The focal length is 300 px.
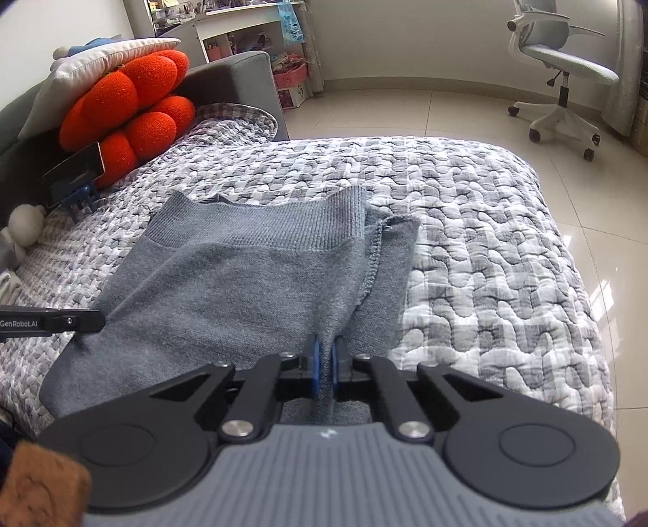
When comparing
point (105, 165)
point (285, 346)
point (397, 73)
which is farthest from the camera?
point (397, 73)

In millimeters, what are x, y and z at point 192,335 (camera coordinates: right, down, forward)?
(-82, 42, 172)

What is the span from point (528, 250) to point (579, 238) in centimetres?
79.1

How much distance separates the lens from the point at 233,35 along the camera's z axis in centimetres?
136.2

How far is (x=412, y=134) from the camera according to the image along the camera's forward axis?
1.27 metres

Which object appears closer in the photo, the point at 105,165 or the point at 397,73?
the point at 105,165

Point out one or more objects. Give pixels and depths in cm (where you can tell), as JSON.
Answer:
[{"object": "office chair", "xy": [567, 61]}, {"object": "blue stand", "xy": [82, 192], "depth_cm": 43.5}]

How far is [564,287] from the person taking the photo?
0.18 metres

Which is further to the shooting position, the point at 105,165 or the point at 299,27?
the point at 299,27

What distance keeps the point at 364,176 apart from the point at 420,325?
187mm

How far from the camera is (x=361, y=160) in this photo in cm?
33.9

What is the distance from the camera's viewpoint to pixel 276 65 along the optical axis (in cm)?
161.0

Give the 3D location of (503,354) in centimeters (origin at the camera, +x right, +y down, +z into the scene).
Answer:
(11.2, 5.3, 15.9)

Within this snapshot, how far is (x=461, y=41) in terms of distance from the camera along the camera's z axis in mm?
1374

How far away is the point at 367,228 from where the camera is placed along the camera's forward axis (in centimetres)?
22.4

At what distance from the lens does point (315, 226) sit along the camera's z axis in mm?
239

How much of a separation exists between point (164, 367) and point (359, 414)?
0.392 feet

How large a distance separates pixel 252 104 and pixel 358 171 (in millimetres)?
522
